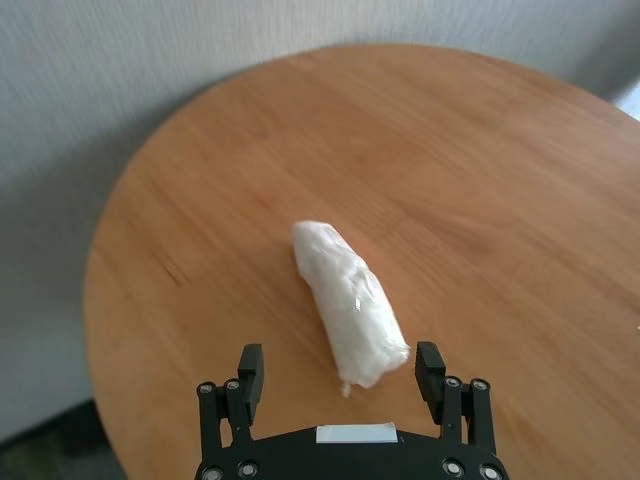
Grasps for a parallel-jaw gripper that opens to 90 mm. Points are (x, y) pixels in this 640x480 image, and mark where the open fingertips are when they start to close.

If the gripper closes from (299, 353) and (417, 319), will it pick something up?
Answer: Yes

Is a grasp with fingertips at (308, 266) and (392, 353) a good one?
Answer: No

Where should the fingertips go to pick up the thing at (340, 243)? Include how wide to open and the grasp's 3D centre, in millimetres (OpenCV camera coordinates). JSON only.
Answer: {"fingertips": [[301, 310], [383, 284]], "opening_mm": 66, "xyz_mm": [21, 40, 291]}

